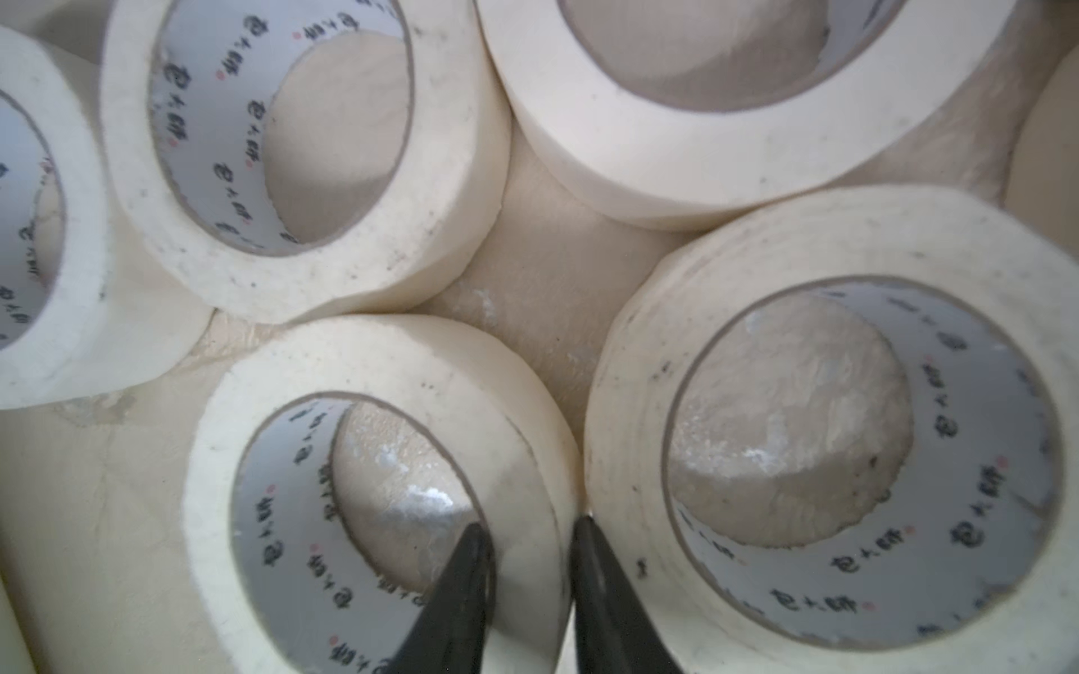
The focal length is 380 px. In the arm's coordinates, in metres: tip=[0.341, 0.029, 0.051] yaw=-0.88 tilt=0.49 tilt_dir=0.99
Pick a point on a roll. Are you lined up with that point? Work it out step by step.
Roll: at (950, 577)
Going straight down, the gripper lands at: (535, 549)
Error right in the picture ≈ 0.098 m
Error up in the picture ≈ -0.002 m
Picture right, in the arm's axes = (cos(yaw), sin(yaw)) = (cos(-0.88), sin(-0.88)) = (0.637, -0.771)
Picture up, in the arm's axes = (-sin(yaw), cos(yaw)) = (0.771, 0.637)
Move = error right * picture right + error up * picture up = 0.098 * (0.637, -0.771) + (-0.002) * (0.771, 0.637) = (0.061, -0.077) m
Goal = tip + move = (0.341, 0.029) + (0.061, -0.077) = (0.402, -0.048) m
Distance to move = sqrt(0.061^2 + (-0.077)^2) = 0.098 m
Lined up (within 0.02 m)? 0.098 >= 0.02, so no
